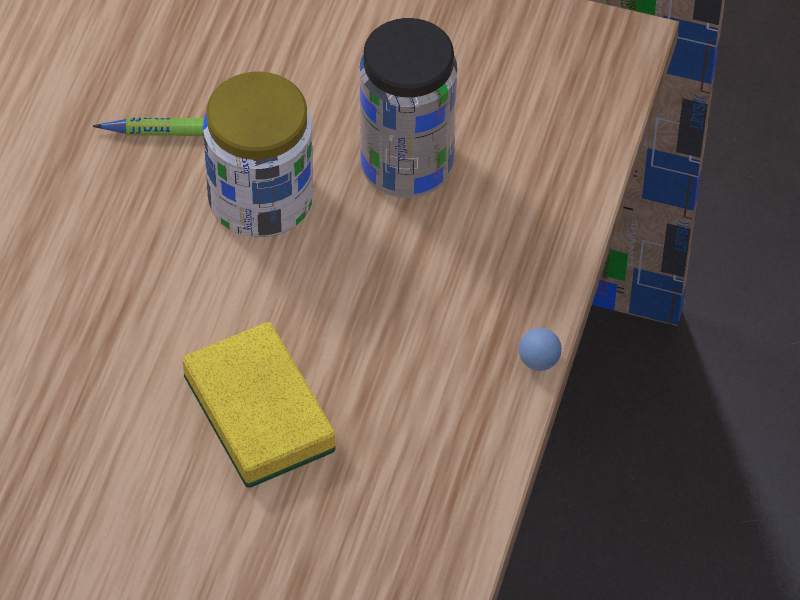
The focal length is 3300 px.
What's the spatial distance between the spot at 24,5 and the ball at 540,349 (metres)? ~0.5m.
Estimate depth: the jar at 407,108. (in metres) ~2.5m.
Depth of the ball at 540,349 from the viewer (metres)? ~2.5m.
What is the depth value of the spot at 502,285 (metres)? ~2.6m.
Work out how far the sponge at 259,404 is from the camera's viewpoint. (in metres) ~2.5m.
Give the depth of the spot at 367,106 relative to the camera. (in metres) ~2.5m.
